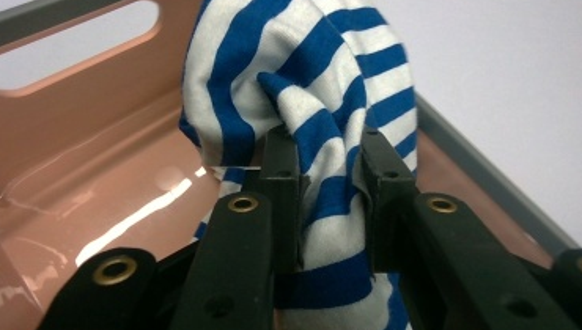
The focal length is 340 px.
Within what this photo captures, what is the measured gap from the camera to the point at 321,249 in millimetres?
89

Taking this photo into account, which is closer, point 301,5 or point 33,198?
point 301,5

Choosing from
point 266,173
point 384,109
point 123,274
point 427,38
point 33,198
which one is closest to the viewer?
point 123,274

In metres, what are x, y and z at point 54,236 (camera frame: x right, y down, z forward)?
(-0.129, 0.039, 0.187)

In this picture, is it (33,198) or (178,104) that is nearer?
(33,198)

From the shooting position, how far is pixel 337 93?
107 millimetres

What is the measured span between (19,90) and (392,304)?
7.31 inches

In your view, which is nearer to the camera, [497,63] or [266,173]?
[266,173]

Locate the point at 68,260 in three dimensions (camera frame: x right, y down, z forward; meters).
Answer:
(-0.119, 0.051, 0.184)

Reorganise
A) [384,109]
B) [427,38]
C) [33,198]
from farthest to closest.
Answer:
[427,38], [33,198], [384,109]

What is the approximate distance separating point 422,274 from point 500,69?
302 mm

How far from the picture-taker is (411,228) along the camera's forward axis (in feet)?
0.242

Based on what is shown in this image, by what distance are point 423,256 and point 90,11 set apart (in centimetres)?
16.8

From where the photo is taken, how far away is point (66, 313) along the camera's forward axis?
5.2 cm

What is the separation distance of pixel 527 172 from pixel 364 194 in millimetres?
232

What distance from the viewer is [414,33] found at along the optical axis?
301 mm

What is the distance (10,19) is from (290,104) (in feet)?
0.399

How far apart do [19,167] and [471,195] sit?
0.231 metres

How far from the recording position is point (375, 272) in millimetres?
88

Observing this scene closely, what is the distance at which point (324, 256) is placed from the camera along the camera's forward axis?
0.290ft

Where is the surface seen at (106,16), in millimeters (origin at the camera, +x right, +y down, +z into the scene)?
(-135, -109, 251)

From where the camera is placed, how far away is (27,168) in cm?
19.0

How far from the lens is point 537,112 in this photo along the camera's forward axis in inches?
11.30
